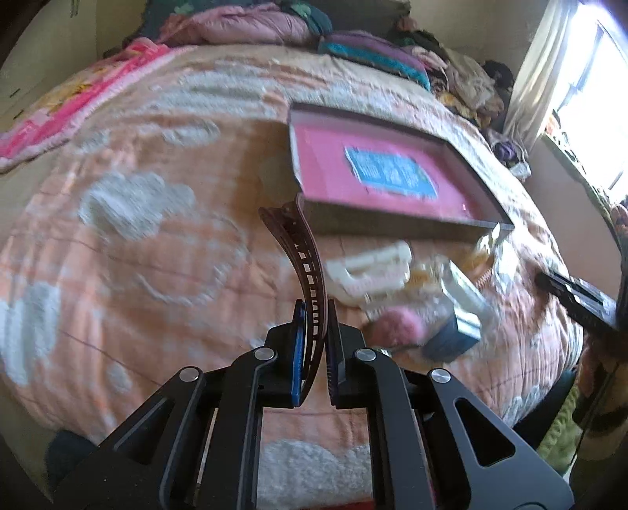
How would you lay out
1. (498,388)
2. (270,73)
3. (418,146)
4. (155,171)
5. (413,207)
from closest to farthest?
(498,388)
(155,171)
(413,207)
(418,146)
(270,73)

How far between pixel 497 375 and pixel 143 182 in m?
0.418

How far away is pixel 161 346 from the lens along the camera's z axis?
130 millimetres

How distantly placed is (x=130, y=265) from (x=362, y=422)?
20.9 centimetres

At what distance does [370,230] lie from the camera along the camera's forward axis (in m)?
0.212

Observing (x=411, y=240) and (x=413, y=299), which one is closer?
(x=413, y=299)

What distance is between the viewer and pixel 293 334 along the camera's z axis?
8.9 cm

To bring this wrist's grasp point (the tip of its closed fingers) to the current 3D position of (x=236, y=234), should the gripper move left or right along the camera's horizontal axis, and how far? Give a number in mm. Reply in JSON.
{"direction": "left", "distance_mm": 62}

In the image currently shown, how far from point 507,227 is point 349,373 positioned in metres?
0.305

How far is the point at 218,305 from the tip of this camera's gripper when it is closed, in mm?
70

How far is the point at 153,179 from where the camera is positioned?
20.4 cm

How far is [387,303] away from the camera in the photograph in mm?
188

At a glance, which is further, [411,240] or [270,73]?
[270,73]

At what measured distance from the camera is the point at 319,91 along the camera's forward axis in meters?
0.444

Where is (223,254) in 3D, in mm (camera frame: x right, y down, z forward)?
(-69, 4, 175)

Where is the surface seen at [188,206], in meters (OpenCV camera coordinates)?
(-0.112, -0.039, 0.194)

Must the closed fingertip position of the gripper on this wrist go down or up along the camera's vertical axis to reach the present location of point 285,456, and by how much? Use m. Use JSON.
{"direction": "down", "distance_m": 0.100}

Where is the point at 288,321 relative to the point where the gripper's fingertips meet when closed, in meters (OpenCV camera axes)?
(-0.017, 0.015, 0.031)

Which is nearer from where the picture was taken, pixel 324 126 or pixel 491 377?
pixel 491 377

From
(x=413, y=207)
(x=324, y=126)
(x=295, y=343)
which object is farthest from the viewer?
(x=324, y=126)

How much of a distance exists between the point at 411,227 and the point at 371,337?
11.2 cm

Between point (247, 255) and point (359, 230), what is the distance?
0.321 feet

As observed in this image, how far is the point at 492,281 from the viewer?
235 millimetres

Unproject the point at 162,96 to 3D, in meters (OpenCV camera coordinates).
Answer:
(-0.293, -0.299, 0.331)

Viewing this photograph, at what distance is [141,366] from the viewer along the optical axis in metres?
0.119

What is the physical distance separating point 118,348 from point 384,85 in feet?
3.129

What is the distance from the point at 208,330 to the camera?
145 mm
